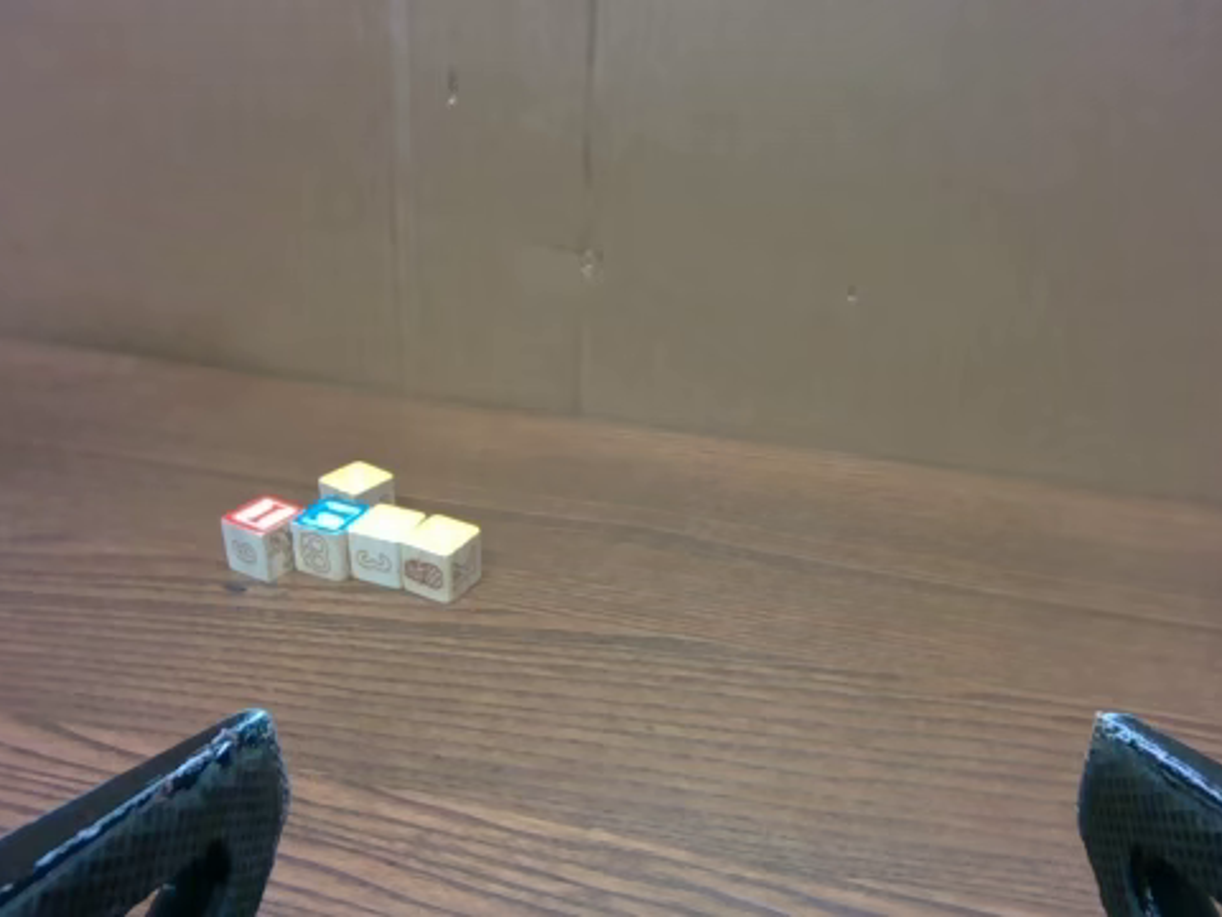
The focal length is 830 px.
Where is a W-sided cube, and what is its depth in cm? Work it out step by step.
Location: (258, 538)
Edges: (252, 578), (263, 497)
Size in pixels = √((263 - 252)² + (578 - 497)²) = 82 px
Physical size ≈ 4.2 cm
Distance from the camera = focal length × physical size / size in pixels = 830 × 4.2 / 82 = 42.5 cm
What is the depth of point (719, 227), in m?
0.575
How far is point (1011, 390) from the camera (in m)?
0.586
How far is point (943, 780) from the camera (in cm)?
34.0
